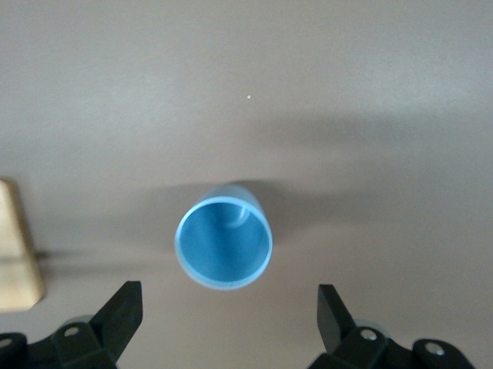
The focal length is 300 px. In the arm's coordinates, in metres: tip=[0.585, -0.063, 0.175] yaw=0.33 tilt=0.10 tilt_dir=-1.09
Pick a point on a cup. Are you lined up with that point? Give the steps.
Cup: at (223, 237)
Going straight down, the gripper lands at: (237, 212)
Error right in the picture ≈ -0.015 m
Error up in the picture ≈ -0.022 m
Picture right, in the arm's axes = (cos(yaw), sin(yaw)) = (cos(0.33), sin(0.33)) = (0.946, 0.324)
Picture up, in the arm's axes = (-sin(yaw), cos(yaw)) = (-0.324, 0.946)
Move = error right · picture right + error up · picture up = -0.015 · (0.946, 0.324) + (-0.022) · (-0.324, 0.946) = (-0.007, -0.026) m
Target = tip + move = (0.585, -0.063) + (-0.007, -0.026) = (0.578, -0.089) m
Length of the move = √((-0.007)² + (-0.026)²) = 0.027 m
Lined up (within 0.02 m)? 0.027 ≥ 0.02, so no
